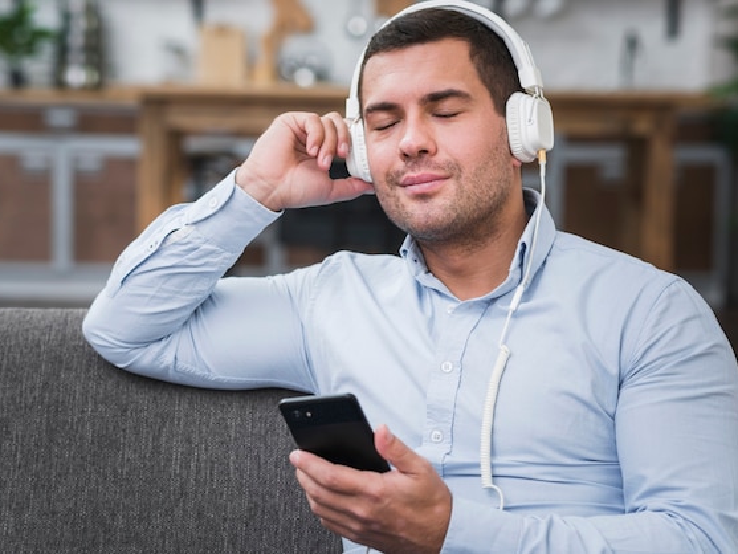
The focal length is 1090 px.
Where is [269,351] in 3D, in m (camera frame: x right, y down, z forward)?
(-0.12, 0.09, 1.34)

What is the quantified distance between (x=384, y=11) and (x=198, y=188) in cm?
172

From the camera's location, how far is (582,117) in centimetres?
408

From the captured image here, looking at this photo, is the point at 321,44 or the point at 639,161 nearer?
the point at 639,161

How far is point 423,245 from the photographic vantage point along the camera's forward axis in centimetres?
132

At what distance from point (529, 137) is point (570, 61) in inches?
201

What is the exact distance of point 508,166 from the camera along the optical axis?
4.24 ft

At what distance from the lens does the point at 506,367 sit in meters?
1.19

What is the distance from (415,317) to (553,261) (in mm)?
172

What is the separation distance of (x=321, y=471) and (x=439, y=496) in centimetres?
11

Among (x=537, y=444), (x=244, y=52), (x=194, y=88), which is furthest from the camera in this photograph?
(x=244, y=52)

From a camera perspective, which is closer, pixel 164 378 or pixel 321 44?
pixel 164 378

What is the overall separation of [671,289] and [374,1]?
508 centimetres

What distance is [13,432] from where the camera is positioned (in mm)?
1299

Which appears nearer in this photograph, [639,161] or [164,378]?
[164,378]

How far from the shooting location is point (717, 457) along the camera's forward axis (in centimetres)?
107

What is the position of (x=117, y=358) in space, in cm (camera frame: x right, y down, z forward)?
(-31, 10, 133)

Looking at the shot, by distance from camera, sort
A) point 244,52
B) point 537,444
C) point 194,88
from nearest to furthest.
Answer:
point 537,444, point 194,88, point 244,52

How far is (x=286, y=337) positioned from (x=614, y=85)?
16.9ft

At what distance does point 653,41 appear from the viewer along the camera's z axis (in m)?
6.14

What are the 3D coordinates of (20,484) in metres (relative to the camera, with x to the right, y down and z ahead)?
(-0.41, 0.25, 1.29)

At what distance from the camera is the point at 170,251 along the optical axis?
136 cm

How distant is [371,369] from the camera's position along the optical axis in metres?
1.27
